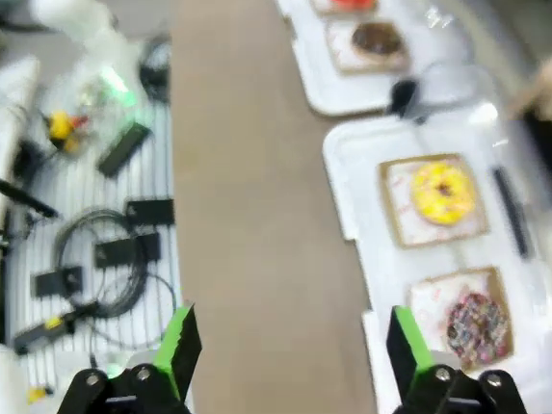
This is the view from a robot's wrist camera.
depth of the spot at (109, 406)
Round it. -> ~8 centimetres
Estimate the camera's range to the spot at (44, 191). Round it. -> ~75 centimetres
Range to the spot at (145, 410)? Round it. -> ~8 centimetres
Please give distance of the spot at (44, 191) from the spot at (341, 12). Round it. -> ~81 centimetres
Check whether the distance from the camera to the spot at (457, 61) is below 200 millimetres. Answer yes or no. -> no
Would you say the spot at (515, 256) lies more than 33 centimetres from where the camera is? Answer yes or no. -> yes
